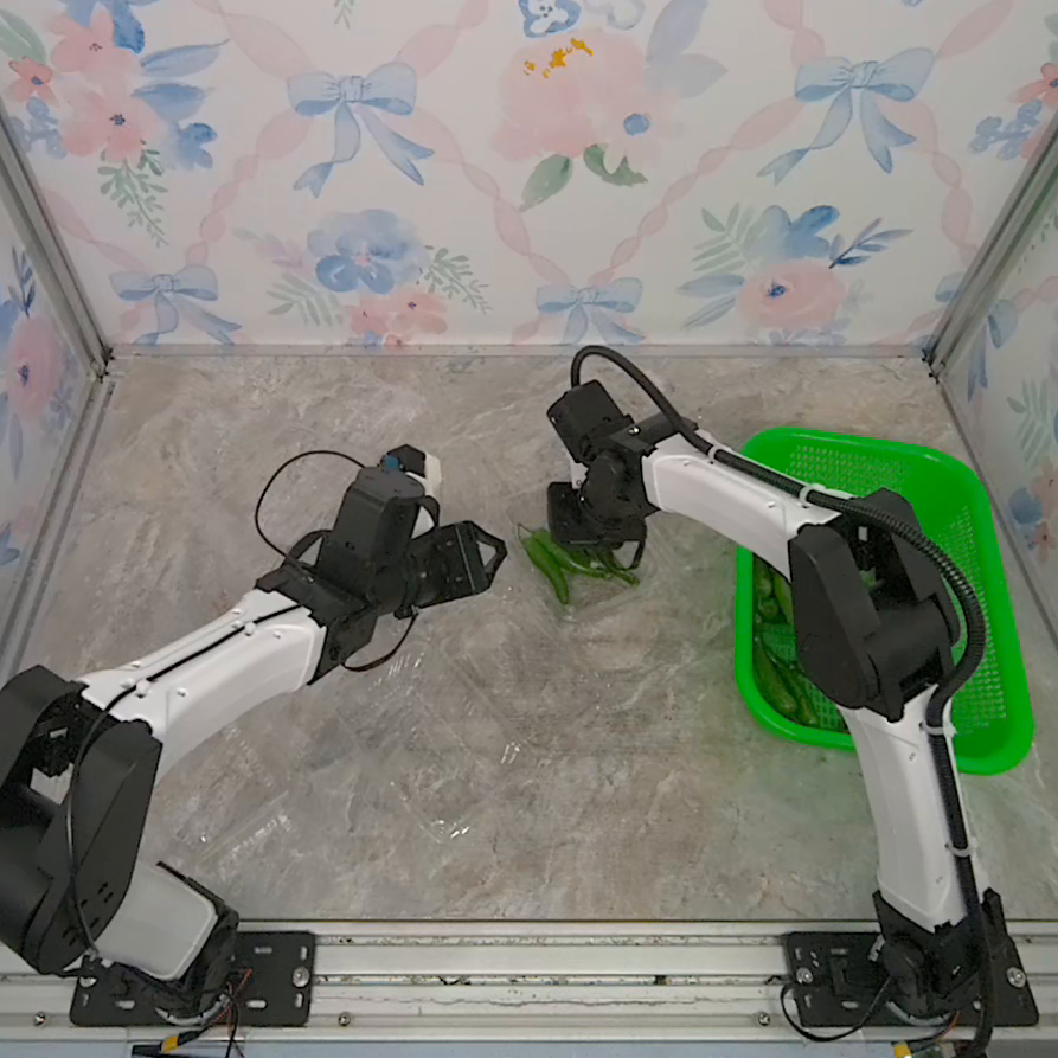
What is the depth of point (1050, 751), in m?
0.893
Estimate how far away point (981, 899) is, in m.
0.655
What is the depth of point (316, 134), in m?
1.014
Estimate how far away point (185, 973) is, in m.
0.637
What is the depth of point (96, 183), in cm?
105.6
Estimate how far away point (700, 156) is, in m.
1.039
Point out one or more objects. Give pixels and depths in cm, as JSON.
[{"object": "aluminium front rail frame", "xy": [380, 991], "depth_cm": 76.4}]
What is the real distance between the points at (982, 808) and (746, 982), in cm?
28.9
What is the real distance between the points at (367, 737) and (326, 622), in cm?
31.4
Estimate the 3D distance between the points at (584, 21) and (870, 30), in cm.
30.0
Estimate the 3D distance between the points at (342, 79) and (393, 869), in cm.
80.8
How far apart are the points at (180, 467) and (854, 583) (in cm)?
81.4
